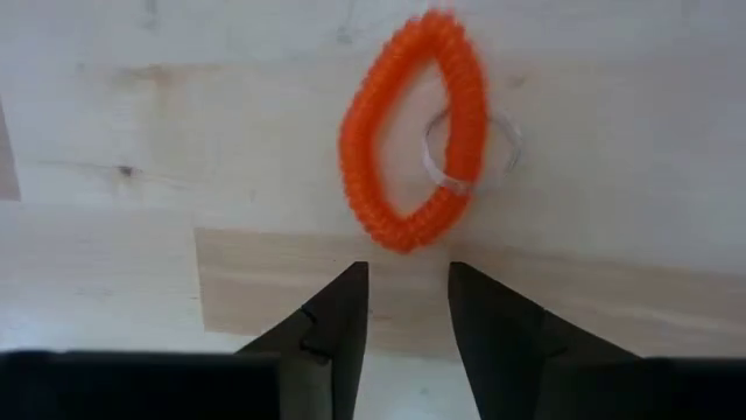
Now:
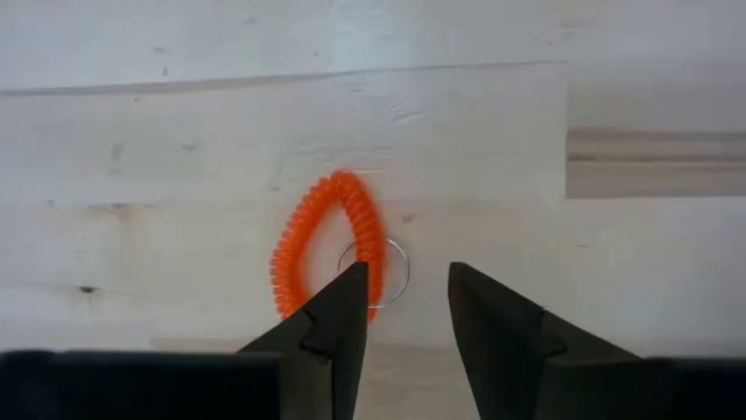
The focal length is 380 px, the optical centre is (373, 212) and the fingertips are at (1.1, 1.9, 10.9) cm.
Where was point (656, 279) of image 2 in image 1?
out of view
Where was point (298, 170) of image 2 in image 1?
[381, 13]
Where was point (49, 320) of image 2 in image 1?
[87, 205]
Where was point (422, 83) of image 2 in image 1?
out of view
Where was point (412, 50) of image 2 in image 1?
out of view
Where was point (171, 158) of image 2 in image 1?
[217, 6]
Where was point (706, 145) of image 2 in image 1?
out of view
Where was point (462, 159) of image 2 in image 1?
out of view
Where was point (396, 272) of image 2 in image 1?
[500, 154]
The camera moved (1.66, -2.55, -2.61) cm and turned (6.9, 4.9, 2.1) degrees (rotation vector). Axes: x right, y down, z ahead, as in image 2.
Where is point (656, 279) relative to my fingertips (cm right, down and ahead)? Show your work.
In image 1: out of view, so can't triangulate
Depth: about 12.2 cm
Right of the camera = (x - centre x) * depth / focal length = (656 - 373) * 12.2 / 380 = 9.1 cm
Down from the camera = (y - centre y) * depth / focal length = (279 - 212) * 12.2 / 380 = 2.2 cm
Offset = (right, down, depth) - fingertips = (9.1, 2.2, 12.2) - (1.1, 1.9, 10.9) = (8.0, 0.3, 1.3) cm
Between the fingers? no
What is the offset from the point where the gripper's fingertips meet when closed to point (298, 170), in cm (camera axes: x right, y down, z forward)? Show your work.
In image 1: (381, 13)
Lens distortion: small
Corrected for the turn = (381, 13) rotated by (-6.9, -4.9, -2.1) degrees = (343, 68)
Disparity in y = 68 - 170 = -102 px
Pixels from centre = 68 - 212 = -144 px
Depth = (focal length * move down - pixels from centre * move ahead) / disparity = (380 * (-2.55) - (-144) * (-2.61)) / (-102) = (-969 - 375.84) / (-102) = -1344.84 / (-102) = 13.2 cm
Right of the camera = (x - centre x) * depth / focal length = (298 - 373) * 13.2 / 380 = -2.6 cm
Down from the camera = (y - centre y) * depth / focal length = (170 - 212) * 13.2 / 380 = -1.5 cm
Offset = (right, down, depth) - fingertips = (-2.6, -1.5, 13.2) - (1.1, 1.9, 10.9) = (-3.7, -3.4, 2.3) cm
Between the fingers? no
